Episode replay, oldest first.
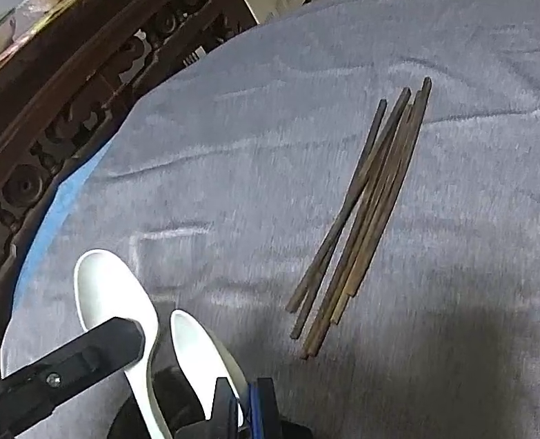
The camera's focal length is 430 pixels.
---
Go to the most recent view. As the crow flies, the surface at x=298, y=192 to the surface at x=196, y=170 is 13 cm.
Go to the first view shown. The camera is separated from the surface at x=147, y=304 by 15 cm.
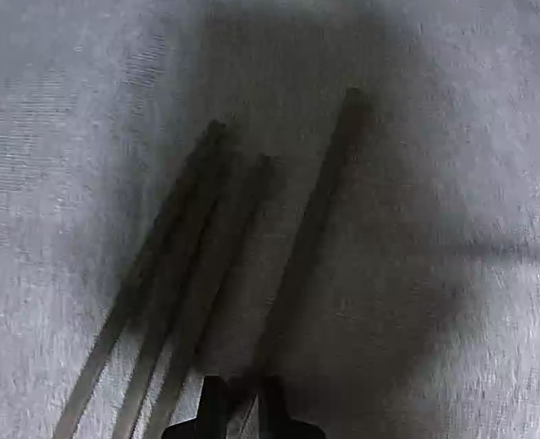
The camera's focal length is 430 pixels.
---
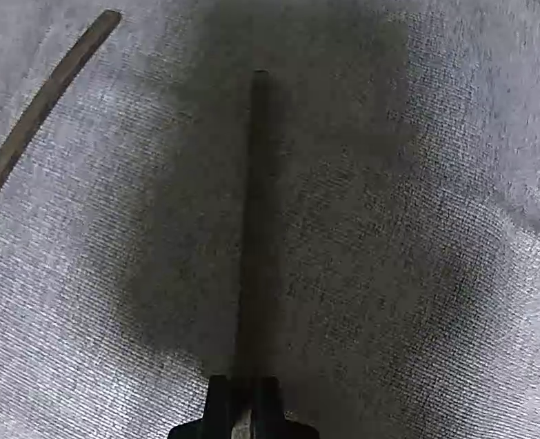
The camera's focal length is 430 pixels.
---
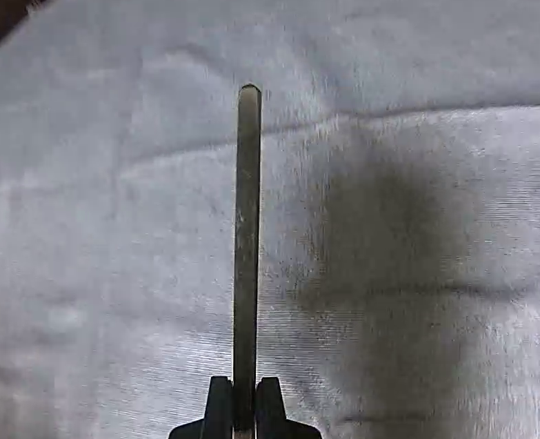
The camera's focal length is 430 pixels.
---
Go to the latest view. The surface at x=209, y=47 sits 34 cm from the camera.
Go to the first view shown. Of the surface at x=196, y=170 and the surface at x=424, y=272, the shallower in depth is the surface at x=424, y=272.
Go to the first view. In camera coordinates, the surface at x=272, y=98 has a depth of 47 cm.
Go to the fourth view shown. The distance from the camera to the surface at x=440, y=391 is 19 cm.
